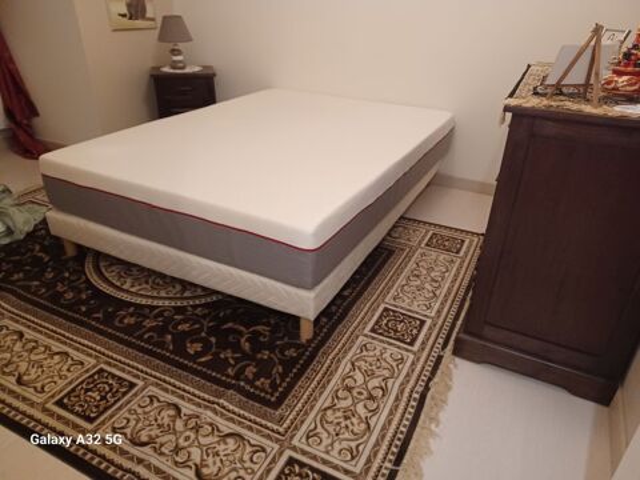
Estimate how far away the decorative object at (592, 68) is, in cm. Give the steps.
Edge pixels: (602, 25), (591, 102)
Actual size ≈ 23.4 cm
Apparent size = √((602 - 591)² + (102 - 25)²) = 78 px
Focal length ≈ 460 px
Distance from the camera = focal length · actual size / apparent size = 460 · 23.4 / 78 = 138.0 cm
